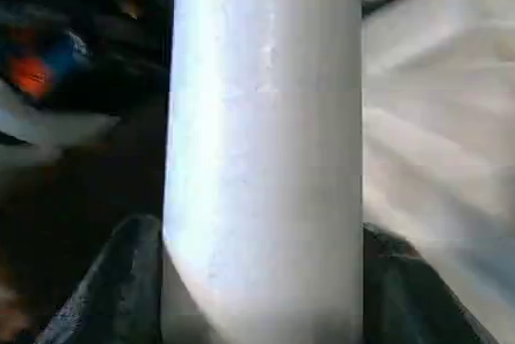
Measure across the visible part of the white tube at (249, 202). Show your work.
Real size ≈ 3.9 cm
Edges: (166, 200), (360, 206)
Apparent size = √((360 - 166)² + (206 - 200)²) = 194 px
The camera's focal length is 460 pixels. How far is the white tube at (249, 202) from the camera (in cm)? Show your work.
Depth = focal length · real size / apparent size = 460 · 3.9 / 194 = 9.2 cm
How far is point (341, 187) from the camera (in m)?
0.09
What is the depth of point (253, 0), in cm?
9.2
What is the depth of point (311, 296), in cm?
8.4
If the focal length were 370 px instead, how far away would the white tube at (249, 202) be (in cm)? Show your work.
Depth = focal length · real size / apparent size = 370 · 3.9 / 194 = 7.4 cm
